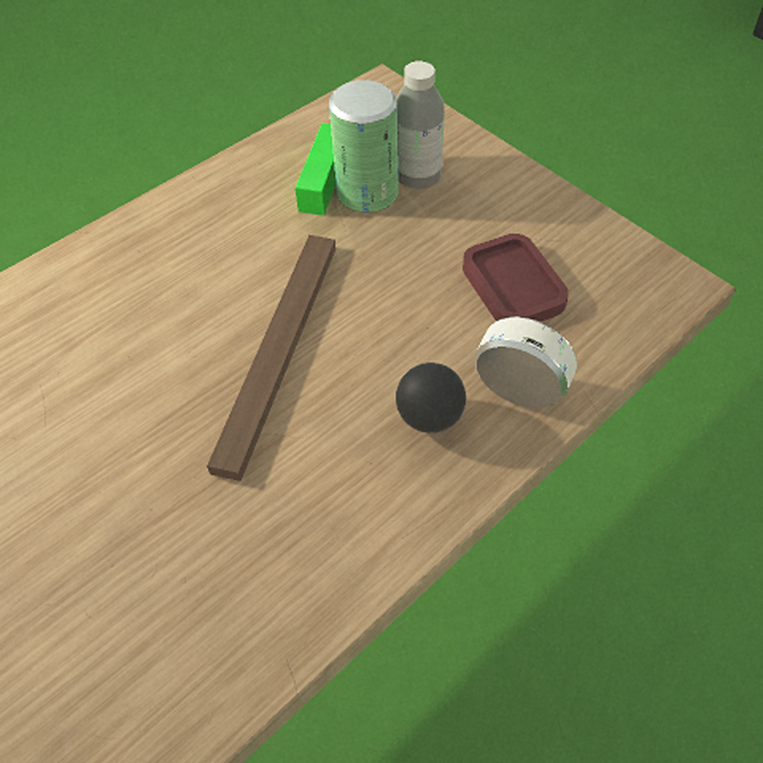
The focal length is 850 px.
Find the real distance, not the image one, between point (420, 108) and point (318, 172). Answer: 12.6 centimetres
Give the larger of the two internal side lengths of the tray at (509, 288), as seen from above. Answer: 8.8 centimetres
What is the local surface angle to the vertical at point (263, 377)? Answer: 90°
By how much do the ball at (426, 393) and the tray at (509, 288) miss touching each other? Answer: 9.6 centimetres
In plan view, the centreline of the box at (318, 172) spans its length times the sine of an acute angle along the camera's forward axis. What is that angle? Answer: 78°
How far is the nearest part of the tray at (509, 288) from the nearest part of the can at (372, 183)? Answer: 10.9 centimetres
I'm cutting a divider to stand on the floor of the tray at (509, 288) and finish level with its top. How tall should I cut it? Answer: 0.8 centimetres
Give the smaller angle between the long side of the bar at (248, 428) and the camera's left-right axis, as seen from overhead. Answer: 75°
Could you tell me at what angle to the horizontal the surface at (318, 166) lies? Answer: 0°
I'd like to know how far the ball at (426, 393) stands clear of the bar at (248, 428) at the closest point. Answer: 11.1 centimetres
